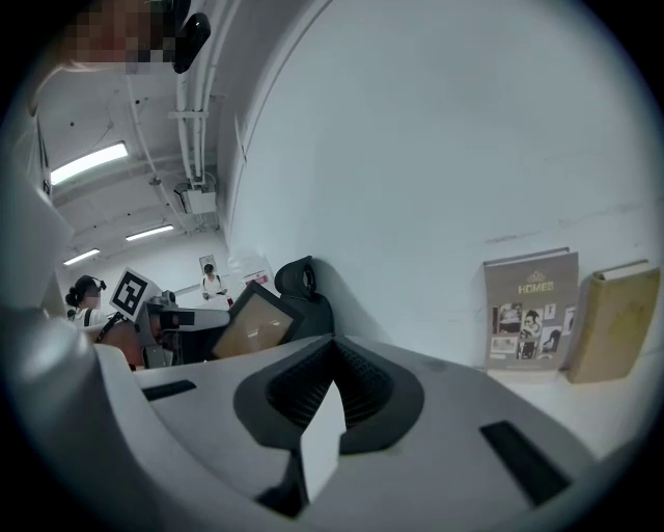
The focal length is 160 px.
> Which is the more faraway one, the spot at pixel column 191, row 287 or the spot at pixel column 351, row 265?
The spot at pixel column 191, row 287
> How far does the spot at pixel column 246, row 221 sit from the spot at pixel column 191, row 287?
437.4 centimeters
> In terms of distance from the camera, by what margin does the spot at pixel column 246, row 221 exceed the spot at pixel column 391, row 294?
110.3 centimeters
